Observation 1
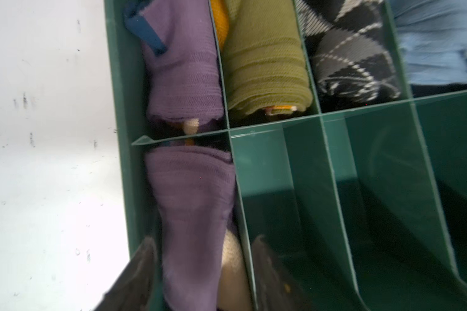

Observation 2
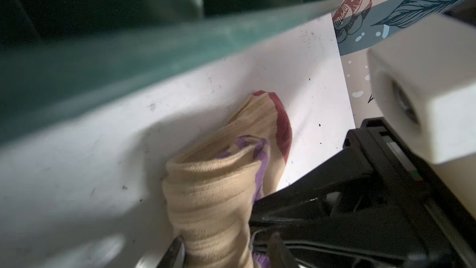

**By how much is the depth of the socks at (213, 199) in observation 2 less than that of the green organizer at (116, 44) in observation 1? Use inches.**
0.9

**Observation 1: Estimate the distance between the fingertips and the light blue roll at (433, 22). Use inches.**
7.3

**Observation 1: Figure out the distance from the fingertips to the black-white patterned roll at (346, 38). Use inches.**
5.3

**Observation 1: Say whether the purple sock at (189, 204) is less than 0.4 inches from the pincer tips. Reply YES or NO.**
NO

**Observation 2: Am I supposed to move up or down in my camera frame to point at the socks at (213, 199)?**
up

